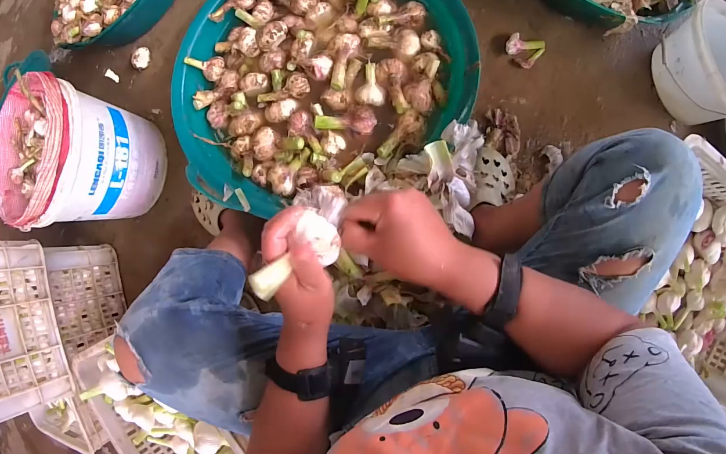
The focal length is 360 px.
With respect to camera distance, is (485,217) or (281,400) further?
(485,217)

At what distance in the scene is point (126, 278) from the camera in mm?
823

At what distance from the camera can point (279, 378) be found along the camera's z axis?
1.109 ft

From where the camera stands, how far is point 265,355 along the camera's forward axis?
1.277ft

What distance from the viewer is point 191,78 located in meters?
0.588

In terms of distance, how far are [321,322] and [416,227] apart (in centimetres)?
12.8

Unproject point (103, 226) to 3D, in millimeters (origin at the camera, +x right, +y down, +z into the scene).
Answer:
(-725, 21, 809)

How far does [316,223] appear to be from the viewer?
31.4cm

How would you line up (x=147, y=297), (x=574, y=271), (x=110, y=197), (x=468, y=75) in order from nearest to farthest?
(x=574, y=271) → (x=147, y=297) → (x=468, y=75) → (x=110, y=197)

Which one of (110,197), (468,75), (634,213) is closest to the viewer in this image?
(634,213)

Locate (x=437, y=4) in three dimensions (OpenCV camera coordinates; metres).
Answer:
(0.140, -0.390, 0.534)

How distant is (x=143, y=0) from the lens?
605mm

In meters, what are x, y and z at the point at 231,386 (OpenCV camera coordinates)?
(-0.144, 0.185, 0.357)

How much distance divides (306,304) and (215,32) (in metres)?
0.579

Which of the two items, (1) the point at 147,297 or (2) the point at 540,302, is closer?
(2) the point at 540,302

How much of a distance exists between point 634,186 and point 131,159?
84.5 cm

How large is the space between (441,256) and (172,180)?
2.319 ft

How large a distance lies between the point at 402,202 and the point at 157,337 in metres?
0.302

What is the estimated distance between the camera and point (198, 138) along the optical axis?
0.587 meters

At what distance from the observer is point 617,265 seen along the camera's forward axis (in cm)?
29.4

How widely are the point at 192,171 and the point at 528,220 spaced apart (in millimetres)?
533

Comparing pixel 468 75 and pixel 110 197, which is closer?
pixel 468 75

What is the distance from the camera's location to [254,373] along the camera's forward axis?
37.4 centimetres
